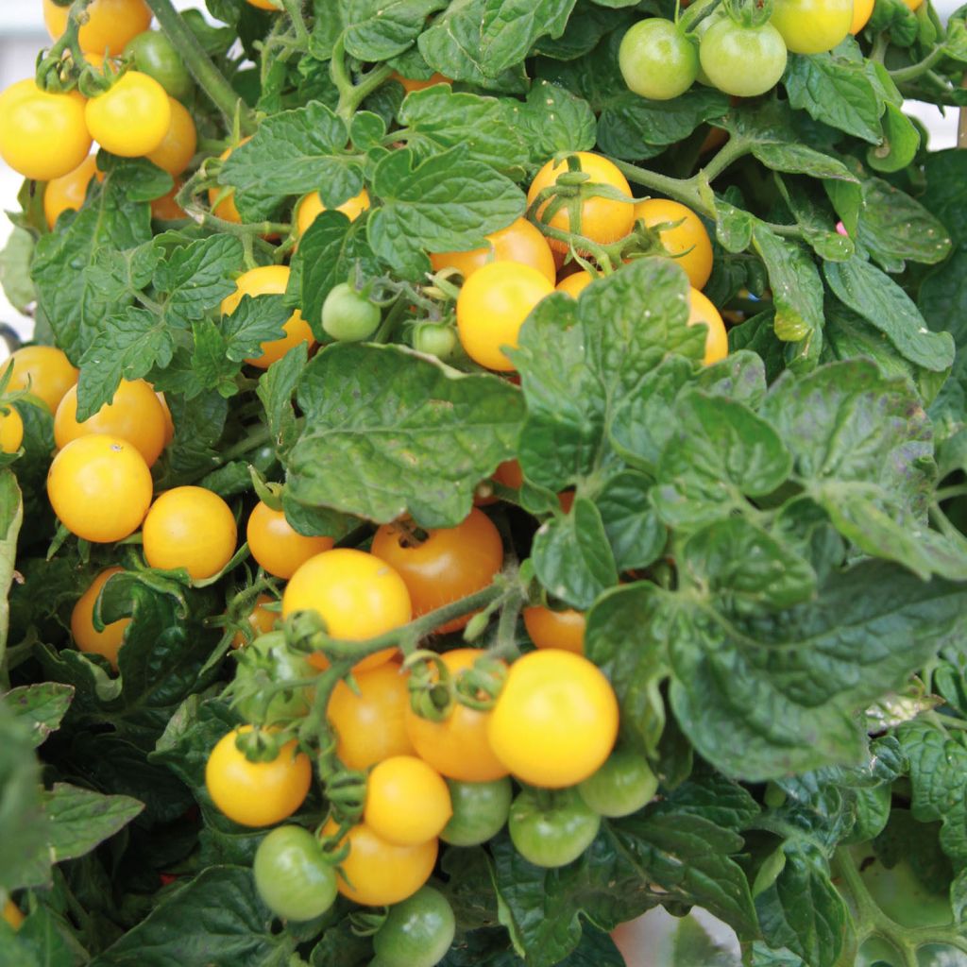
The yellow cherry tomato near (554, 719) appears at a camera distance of 332 millimeters.
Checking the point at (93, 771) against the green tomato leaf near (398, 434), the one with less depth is the green tomato leaf near (398, 434).
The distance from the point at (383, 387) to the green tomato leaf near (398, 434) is 12 millimeters.
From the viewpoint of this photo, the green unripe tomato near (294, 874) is 357 millimeters away.
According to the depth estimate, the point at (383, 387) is 394 millimeters from the camera.
